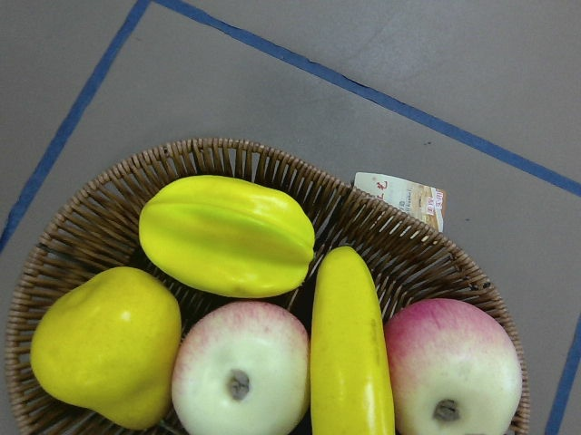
Give the starfruit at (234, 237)'s coordinates in the camera frame, in millimeters, with axes x right, y down, z forward.
(-31, 12, 232)

